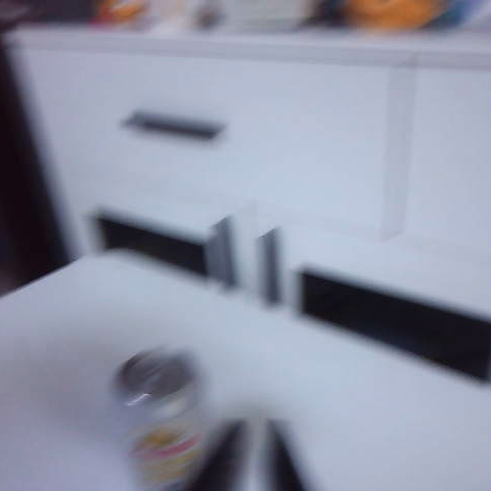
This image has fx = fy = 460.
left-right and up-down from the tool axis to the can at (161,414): left: 3.3 inches, then down: 7.0 inches
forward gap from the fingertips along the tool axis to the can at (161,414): 5.6 inches
